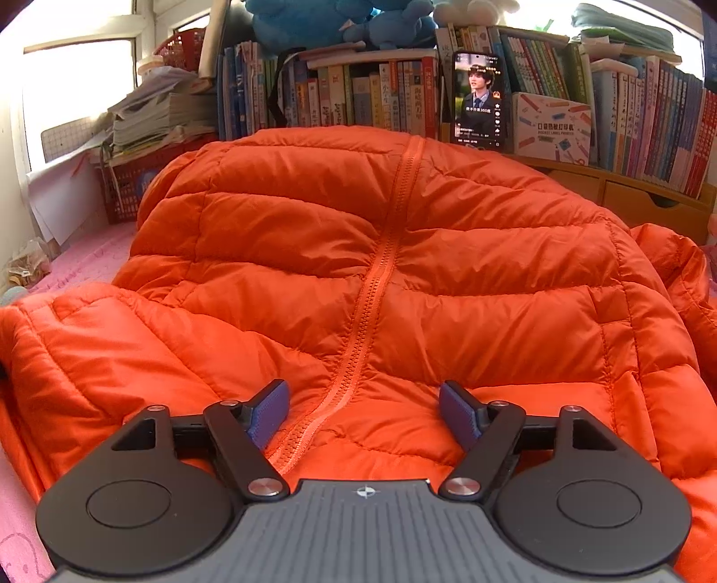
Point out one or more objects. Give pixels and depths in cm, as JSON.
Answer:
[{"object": "orange puffer jacket", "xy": [403, 269], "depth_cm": 21.3}, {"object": "lit phone", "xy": [480, 99], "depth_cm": 40.1}]

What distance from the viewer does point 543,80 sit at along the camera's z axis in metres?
0.382

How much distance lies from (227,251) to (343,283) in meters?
0.090

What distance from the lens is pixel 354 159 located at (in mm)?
239

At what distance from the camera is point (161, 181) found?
263 millimetres

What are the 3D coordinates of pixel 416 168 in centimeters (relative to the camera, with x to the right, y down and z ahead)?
(3.8, -10.3, 23.5)

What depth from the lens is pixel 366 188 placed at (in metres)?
0.231

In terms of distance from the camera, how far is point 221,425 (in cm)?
7.9

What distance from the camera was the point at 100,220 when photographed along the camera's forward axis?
22.41 inches

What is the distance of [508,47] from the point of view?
0.368 meters

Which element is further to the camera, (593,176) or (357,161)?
(593,176)

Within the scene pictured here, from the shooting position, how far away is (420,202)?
0.227 metres

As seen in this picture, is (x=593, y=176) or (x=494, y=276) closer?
(x=494, y=276)

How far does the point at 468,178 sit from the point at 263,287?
16.9 cm

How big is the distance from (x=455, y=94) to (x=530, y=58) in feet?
0.499

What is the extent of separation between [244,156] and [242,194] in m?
0.043

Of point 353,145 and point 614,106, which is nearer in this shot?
point 353,145

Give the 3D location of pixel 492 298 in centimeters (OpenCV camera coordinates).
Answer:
(7.4, -0.4, 18.6)
